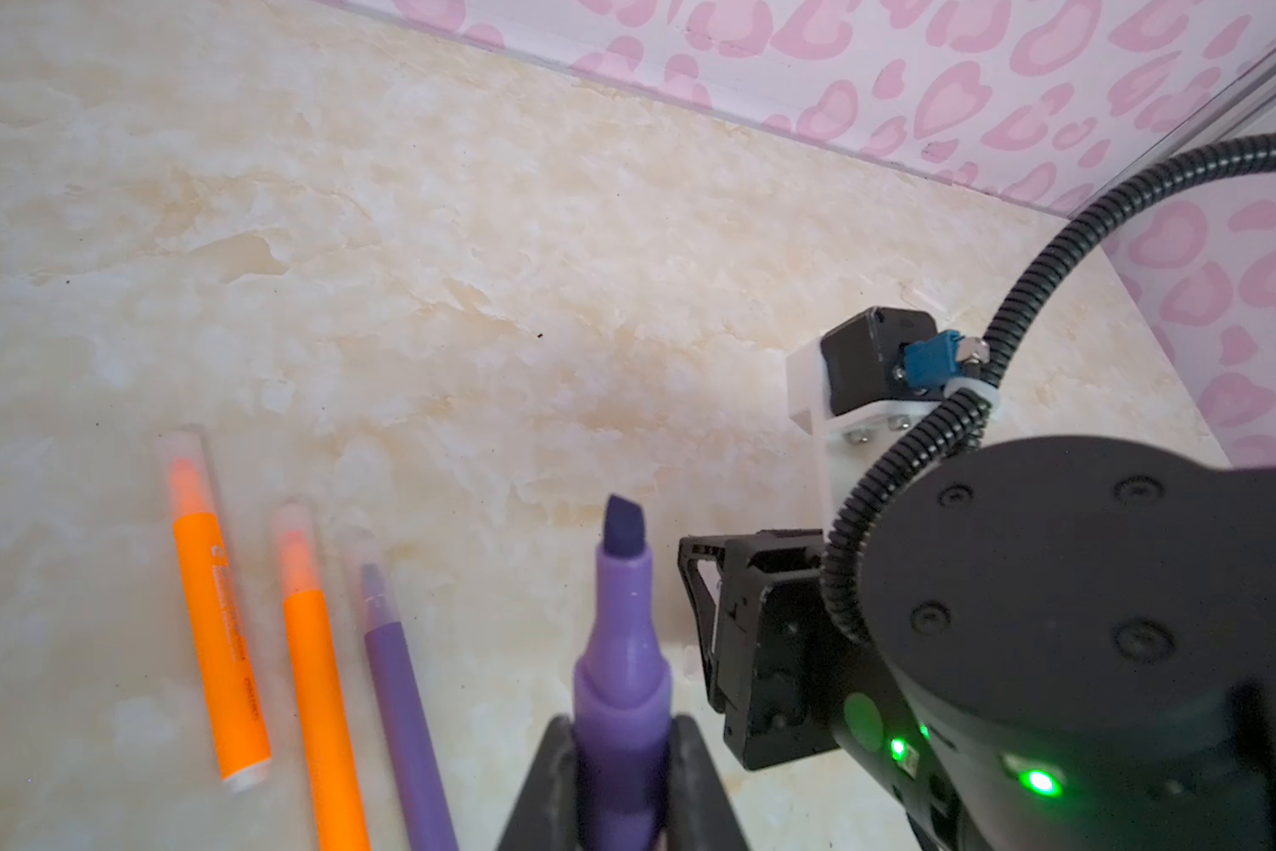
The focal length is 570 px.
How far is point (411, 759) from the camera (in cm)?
21.5
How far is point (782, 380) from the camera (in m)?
0.394
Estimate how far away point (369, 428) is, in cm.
28.0
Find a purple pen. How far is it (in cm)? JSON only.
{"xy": [625, 680], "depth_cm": 7.7}
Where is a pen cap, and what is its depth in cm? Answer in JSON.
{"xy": [364, 560], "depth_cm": 25.1}
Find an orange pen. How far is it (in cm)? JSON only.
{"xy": [330, 761], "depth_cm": 20.6}
